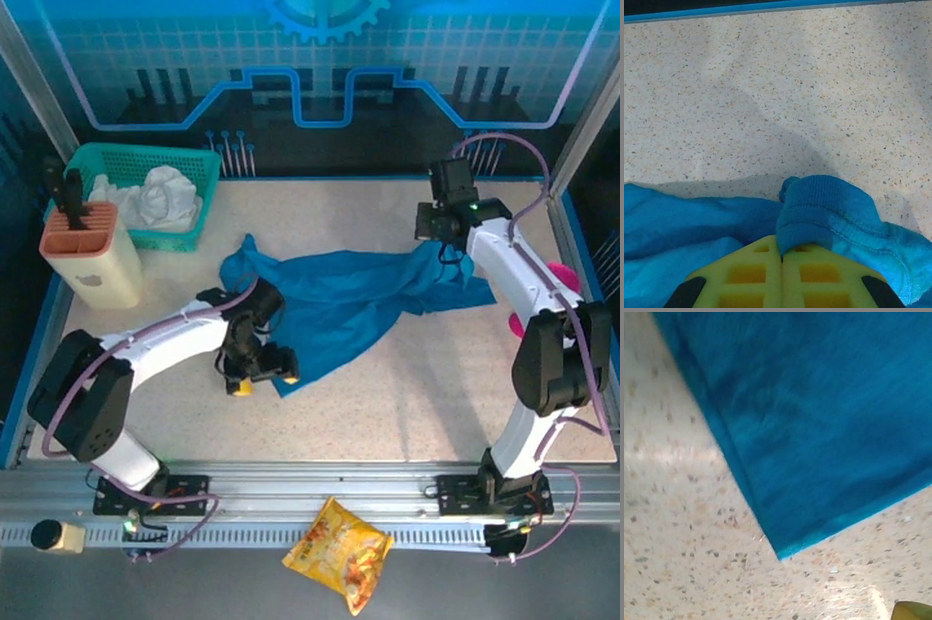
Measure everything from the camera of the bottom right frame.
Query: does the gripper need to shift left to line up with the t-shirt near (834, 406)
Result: no
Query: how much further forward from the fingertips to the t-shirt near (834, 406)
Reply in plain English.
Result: The forward offset of the t-shirt near (834, 406) from the gripper's fingertips along the gripper's axis is 1.6 in.
